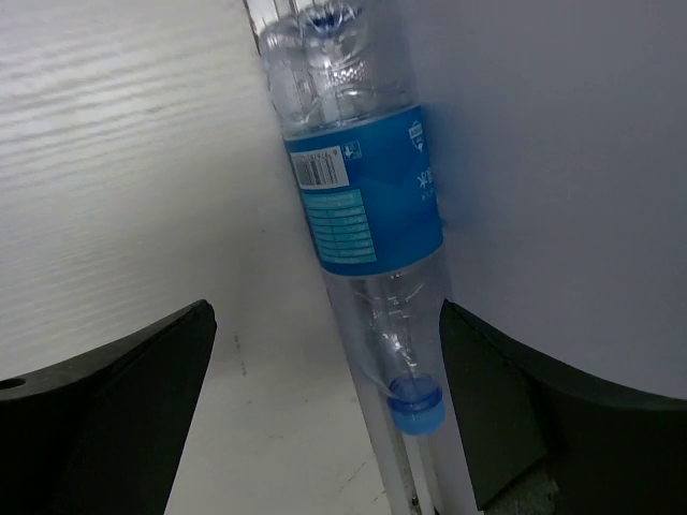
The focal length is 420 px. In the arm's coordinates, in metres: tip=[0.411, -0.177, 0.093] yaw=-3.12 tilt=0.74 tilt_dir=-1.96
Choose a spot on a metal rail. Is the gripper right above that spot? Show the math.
Metal rail: at (399, 476)
Where the gripper would land: (281, 265)
Offset right in the picture ≈ 0.082 m
Offset up in the picture ≈ -0.158 m
Picture right, in the arm's axes = (cos(yaw), sin(yaw)) = (cos(-3.12), sin(-3.12)) = (-1.000, -0.022)
Picture up, in the arm's axes = (-sin(yaw), cos(yaw)) = (0.022, -1.000)
Move = offset right × picture right + offset up × picture up = 0.082 × (-1.000, -0.022) + (-0.158) × (0.022, -1.000) = (-0.085, 0.156) m
Goal = tip + move = (0.411, -0.177) + (-0.085, 0.156) = (0.326, -0.021) m
Distance to move = √((-0.085)² + 0.156²) = 0.178 m
Lined up (within 0.02 m)? 0.178 ≥ 0.02, so no
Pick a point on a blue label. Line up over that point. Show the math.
Blue label: at (365, 205)
Where the gripper would land: (281, 265)
Offset right in the picture ≈ 0.028 m
Offset up in the picture ≈ 0.033 m
Picture right, in the arm's axes = (cos(yaw), sin(yaw)) = (cos(-3.12), sin(-3.12)) = (-1.000, -0.022)
Picture up, in the arm's axes = (-sin(yaw), cos(yaw)) = (0.022, -1.000)
Move = offset right × picture right + offset up × picture up = 0.028 × (-1.000, -0.022) + 0.033 × (0.022, -1.000) = (-0.027, -0.034) m
Goal = tip + move = (0.411, -0.177) + (-0.027, -0.034) = (0.384, -0.211) m
Distance to move = √((-0.027)² + (-0.034)²) = 0.043 m
Lined up before moving (within 0.02 m)? 0.043 ≥ 0.02, so no
